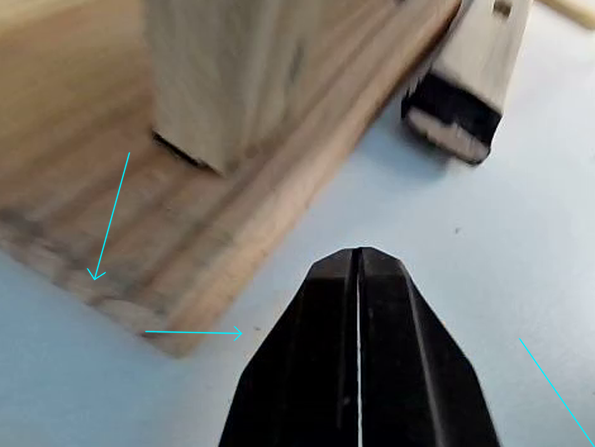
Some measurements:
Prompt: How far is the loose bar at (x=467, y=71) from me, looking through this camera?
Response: 16.3 cm.

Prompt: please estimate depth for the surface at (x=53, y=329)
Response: 9.9 cm.

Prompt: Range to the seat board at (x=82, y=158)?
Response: 11.1 cm.

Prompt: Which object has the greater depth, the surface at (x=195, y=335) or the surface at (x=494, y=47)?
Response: The surface at (x=494, y=47).

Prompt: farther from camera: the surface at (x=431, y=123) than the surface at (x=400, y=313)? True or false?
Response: True.

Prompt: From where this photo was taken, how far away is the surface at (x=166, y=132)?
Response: 11.1 cm.

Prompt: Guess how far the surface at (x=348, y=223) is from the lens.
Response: 13.0 cm.

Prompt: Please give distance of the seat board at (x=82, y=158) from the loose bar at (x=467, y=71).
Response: 15.0 cm.

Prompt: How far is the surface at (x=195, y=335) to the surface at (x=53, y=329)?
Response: 3.2 cm.

